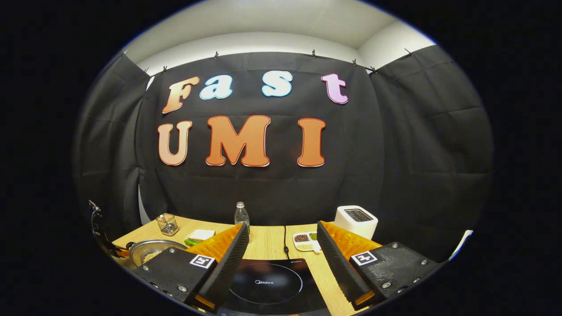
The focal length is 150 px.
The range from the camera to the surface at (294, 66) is 77.8 centimeters.
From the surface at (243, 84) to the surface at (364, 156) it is 88.6 centimeters.
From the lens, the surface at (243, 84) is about 73.6 centimeters away.
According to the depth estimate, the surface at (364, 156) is 77.5 centimeters from the camera.
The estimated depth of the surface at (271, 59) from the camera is 76.6 centimeters.
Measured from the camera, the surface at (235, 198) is 70.2 centimeters away.
